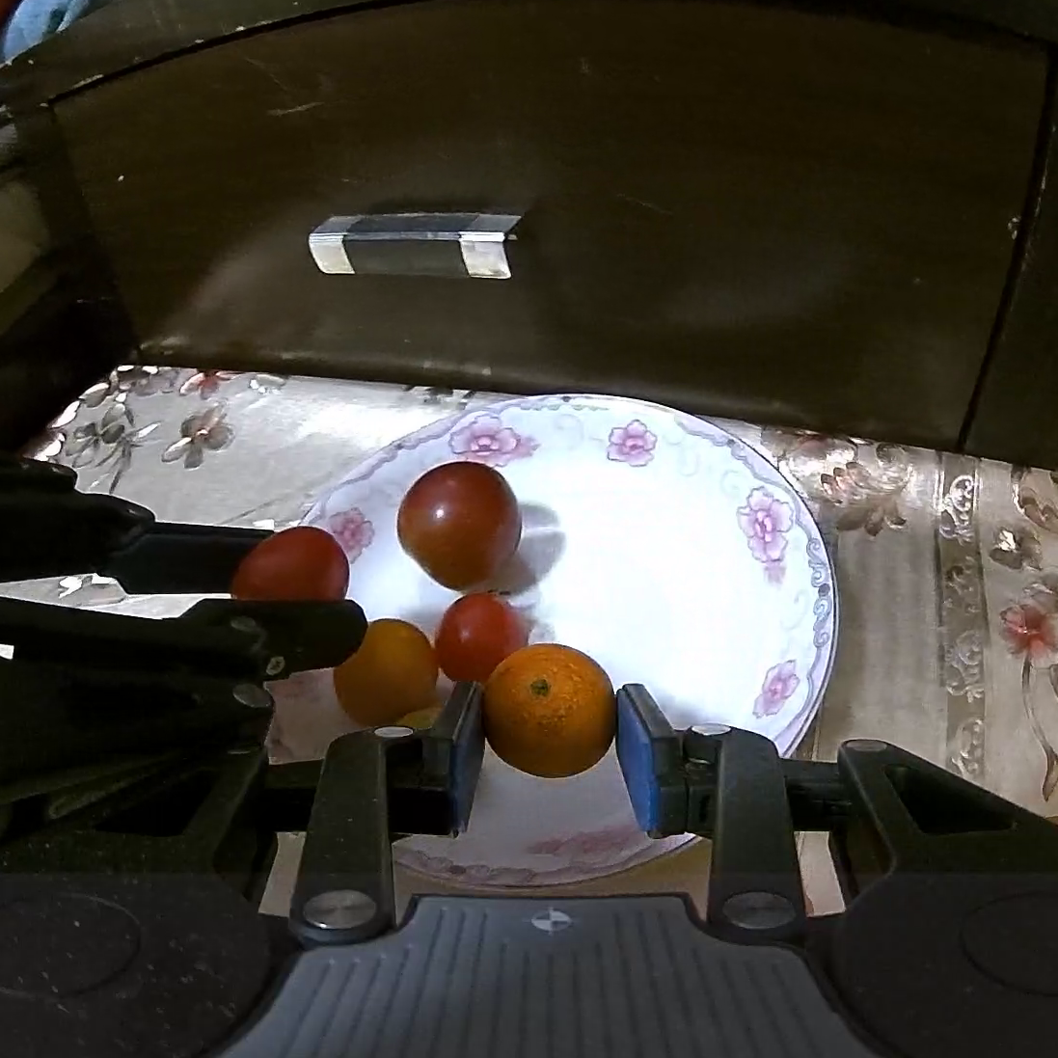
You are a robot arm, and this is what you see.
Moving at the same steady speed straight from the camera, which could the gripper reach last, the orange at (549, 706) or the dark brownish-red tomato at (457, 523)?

the dark brownish-red tomato

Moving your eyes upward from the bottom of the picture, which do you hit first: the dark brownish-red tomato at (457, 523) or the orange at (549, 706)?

the orange

